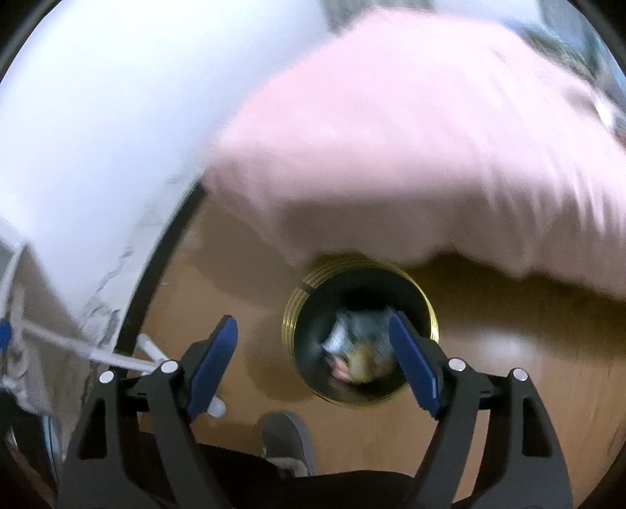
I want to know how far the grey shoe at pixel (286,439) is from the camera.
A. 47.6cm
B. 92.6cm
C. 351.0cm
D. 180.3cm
A

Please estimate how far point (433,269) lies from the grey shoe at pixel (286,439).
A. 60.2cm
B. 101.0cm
A

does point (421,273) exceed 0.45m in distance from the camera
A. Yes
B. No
A

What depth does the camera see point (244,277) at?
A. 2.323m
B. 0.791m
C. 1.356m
B

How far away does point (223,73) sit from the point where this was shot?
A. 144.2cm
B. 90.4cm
B

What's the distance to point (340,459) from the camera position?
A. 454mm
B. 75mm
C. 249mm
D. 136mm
A

